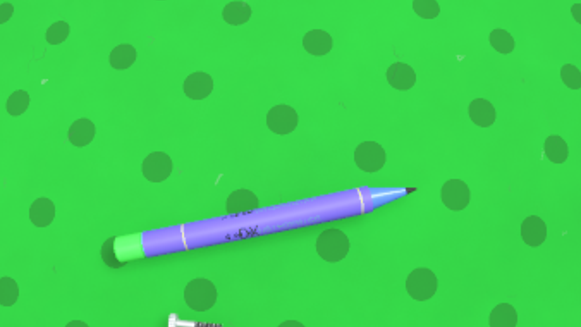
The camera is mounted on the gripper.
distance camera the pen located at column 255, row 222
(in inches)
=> about 7.3 in
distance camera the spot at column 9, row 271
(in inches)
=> about 7.5 in
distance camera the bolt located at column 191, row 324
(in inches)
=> about 7.2 in
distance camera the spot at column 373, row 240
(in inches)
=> about 7.7 in
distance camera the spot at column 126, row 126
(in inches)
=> about 8.1 in
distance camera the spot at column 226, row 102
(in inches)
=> about 8.2 in
